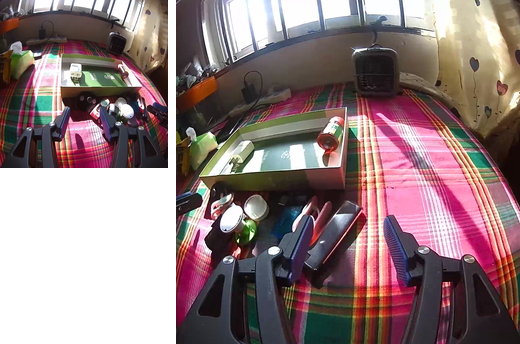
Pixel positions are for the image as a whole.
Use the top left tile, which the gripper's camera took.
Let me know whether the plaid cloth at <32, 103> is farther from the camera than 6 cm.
Yes.

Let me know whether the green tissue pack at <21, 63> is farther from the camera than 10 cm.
Yes.

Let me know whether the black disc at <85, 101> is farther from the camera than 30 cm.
No.

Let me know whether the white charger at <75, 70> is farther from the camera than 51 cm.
No.

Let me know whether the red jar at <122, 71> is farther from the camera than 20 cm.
Yes.

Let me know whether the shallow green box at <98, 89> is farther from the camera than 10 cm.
Yes.

